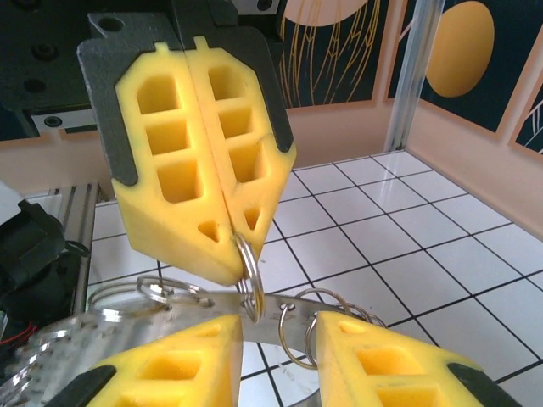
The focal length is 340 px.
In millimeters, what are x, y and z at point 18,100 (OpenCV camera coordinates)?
(-82, -34, 107)

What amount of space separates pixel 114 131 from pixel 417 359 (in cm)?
8.4

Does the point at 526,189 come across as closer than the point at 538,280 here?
No

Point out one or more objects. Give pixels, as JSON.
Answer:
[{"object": "flat grey metal band", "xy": [182, 315]}]

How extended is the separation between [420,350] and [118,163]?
79mm

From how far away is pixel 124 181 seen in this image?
8.0 cm

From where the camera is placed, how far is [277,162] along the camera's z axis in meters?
0.10

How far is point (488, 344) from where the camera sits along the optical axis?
15.72 inches

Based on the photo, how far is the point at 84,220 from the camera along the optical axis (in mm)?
584

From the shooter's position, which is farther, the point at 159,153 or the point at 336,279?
the point at 336,279

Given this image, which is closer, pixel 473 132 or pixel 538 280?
pixel 538 280

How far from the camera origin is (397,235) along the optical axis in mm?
564

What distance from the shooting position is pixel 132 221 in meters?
0.09

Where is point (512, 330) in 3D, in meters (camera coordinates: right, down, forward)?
(0.302, 0.154, 0.416)

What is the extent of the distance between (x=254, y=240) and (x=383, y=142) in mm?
868

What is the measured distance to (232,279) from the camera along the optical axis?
0.293 feet

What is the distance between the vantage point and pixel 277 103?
99mm

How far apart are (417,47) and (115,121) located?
823 mm
